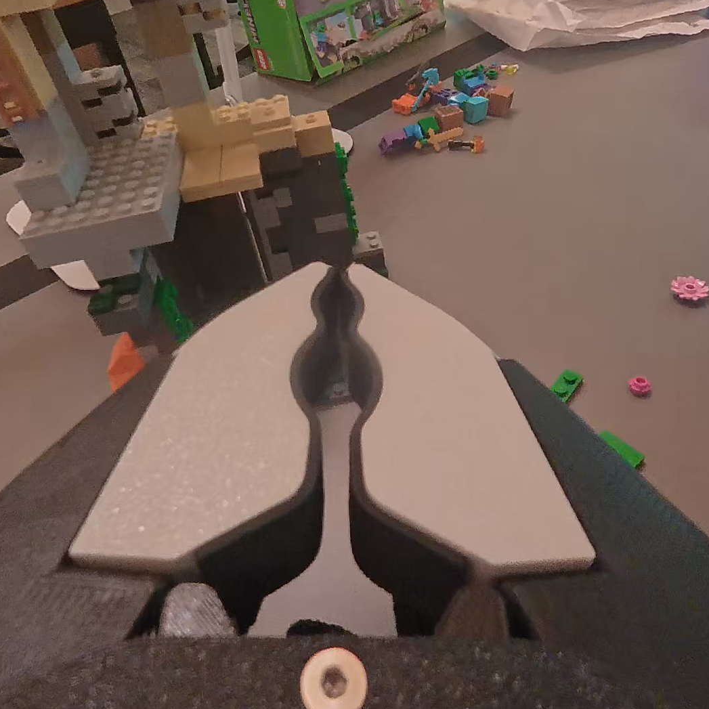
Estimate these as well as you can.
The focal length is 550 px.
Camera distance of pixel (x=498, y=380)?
About 92 millimetres.
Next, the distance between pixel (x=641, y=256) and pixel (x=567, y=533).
That's roughly 247 millimetres.
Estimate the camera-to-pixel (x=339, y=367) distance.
Maybe 244 millimetres.
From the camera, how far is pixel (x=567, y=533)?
Approximately 70 millimetres.
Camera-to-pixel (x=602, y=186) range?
Roughly 319 millimetres.
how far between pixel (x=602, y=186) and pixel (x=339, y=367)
Looks like 201 millimetres.
